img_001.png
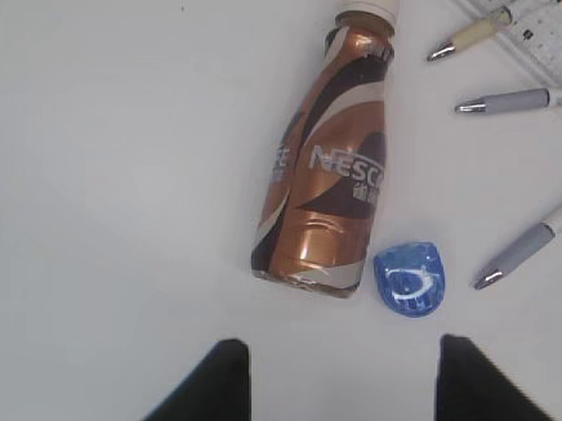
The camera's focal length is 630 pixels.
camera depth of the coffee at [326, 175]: 30.7 cm.
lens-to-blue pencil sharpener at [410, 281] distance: 34.2 cm.
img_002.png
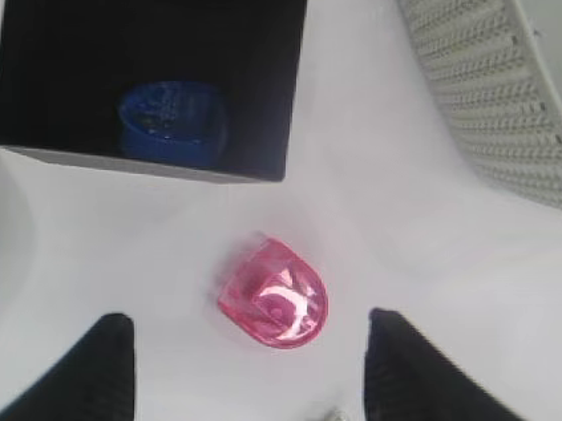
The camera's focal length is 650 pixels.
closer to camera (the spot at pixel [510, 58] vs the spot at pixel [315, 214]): The spot at pixel [510, 58].
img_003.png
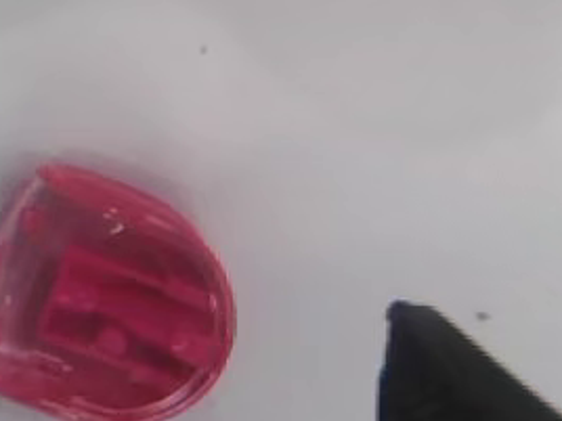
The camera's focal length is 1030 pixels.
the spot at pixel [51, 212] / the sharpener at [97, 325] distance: 1.9 cm.
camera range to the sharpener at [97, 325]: 15.7 cm.
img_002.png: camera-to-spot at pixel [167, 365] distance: 26.3 cm.
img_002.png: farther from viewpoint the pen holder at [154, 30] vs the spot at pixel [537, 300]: The spot at pixel [537, 300].
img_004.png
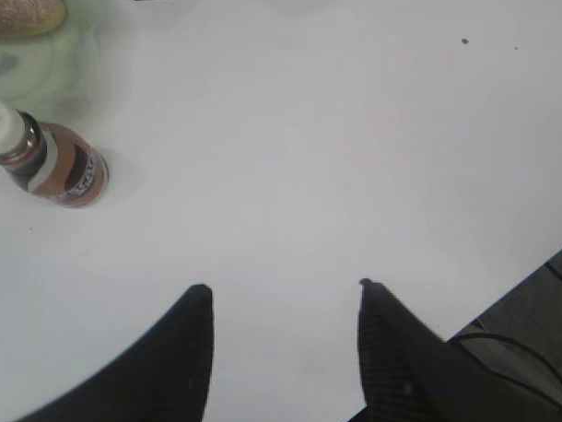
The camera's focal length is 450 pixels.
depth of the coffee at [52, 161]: 31.5 cm.
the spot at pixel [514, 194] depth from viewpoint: 46.5 cm.
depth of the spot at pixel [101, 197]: 42.0 cm.
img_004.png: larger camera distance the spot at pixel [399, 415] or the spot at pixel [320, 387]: The spot at pixel [320, 387].
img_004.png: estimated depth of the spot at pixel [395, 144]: 45.7 cm.
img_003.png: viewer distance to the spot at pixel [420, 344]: 11.1 cm.
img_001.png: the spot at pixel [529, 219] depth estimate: 36.7 cm.
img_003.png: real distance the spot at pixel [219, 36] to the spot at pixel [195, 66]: 0.6 cm.
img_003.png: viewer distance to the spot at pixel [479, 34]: 18.1 cm.
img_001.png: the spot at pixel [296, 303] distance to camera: 35.7 cm.
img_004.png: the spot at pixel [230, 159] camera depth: 43.7 cm.
